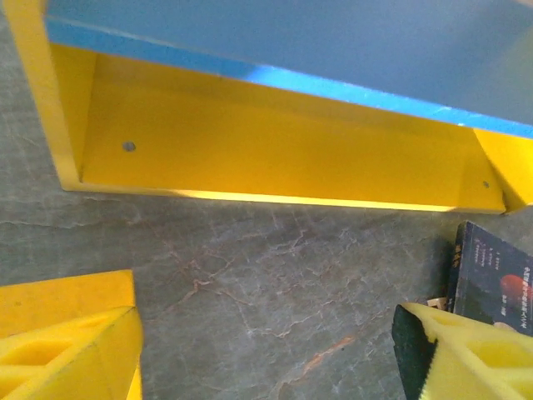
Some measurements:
forward distance from the fingertips along the gripper's pointing direction to the dark-covered book:
7.5 in
the dark-covered book sideways correction:
8.8 in right
